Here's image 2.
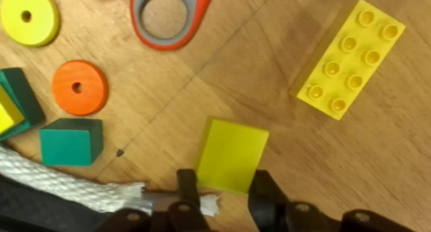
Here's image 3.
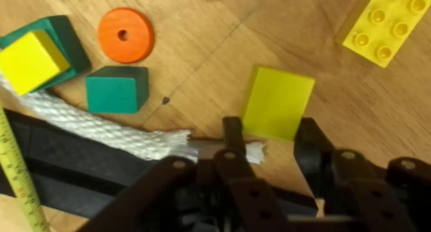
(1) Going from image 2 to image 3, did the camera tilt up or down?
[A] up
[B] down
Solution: B
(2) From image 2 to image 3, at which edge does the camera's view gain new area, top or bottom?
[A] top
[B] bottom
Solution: B
